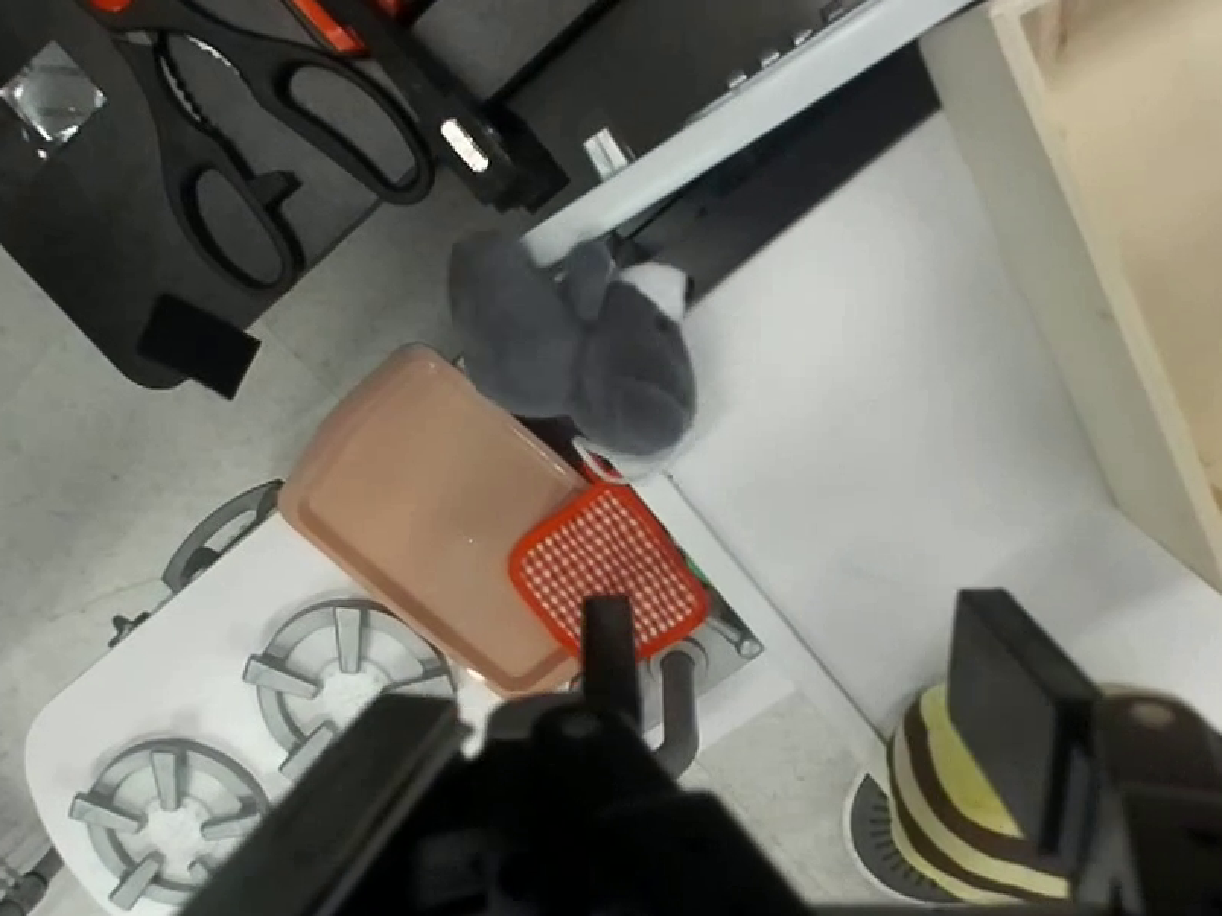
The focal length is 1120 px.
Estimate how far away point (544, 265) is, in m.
0.257
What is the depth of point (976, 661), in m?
0.163
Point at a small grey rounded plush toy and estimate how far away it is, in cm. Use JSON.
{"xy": [572, 344], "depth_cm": 25.7}
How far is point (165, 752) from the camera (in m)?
0.779
